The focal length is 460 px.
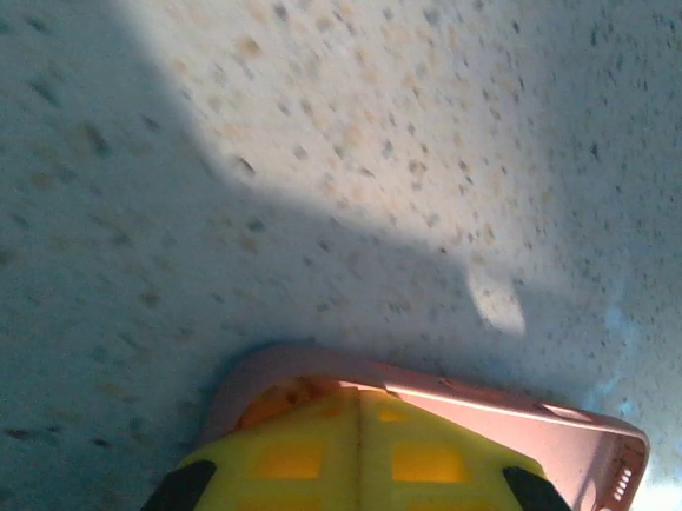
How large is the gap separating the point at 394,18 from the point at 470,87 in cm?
2.5

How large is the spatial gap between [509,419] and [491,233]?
2.08 inches

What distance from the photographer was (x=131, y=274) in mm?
72

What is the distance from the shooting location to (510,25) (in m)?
0.108

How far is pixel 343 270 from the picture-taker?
9.3 cm

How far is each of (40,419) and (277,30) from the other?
0.236ft

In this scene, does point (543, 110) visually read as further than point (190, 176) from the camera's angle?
Yes

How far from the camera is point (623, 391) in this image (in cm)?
17.1

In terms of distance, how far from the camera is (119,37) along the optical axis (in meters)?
0.066

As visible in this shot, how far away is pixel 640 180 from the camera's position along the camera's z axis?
0.503 ft

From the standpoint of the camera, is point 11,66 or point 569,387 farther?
point 569,387

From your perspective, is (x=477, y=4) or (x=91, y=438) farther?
(x=477, y=4)

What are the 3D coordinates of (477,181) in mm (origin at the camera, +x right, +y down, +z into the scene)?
(33, -18, 110)

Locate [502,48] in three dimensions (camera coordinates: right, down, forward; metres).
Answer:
(0.039, -0.050, 0.108)

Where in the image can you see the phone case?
(504, 418)

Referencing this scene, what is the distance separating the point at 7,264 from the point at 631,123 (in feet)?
0.551

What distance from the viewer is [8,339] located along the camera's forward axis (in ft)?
0.212

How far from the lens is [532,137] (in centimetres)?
11.9
